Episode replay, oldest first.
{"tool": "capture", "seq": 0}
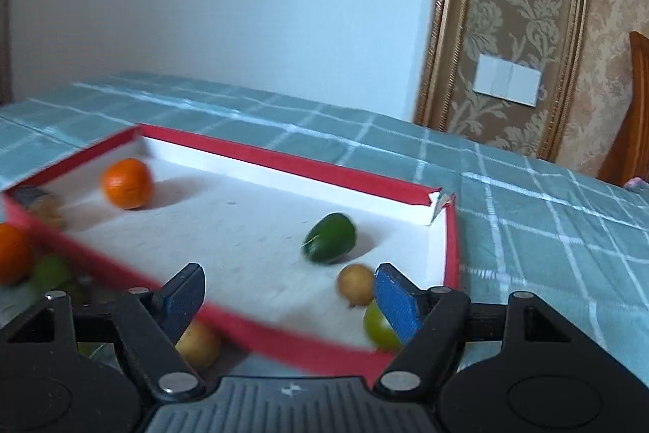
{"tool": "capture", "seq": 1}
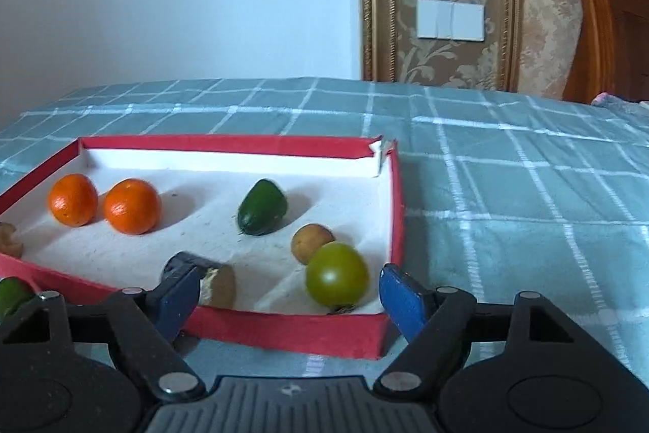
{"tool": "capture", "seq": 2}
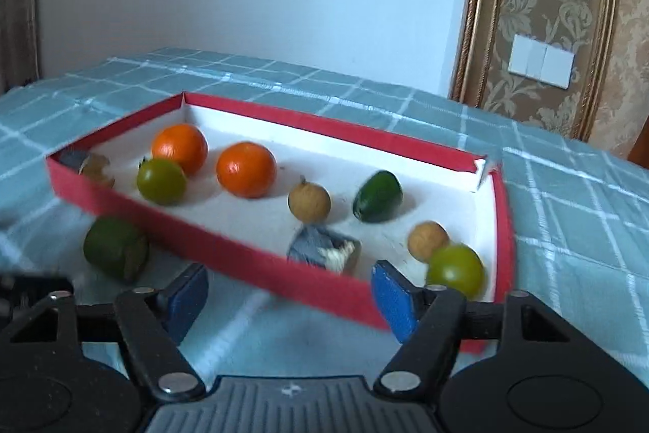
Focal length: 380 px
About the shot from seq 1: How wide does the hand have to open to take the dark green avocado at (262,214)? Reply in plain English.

I'd put it at 3.0 cm.

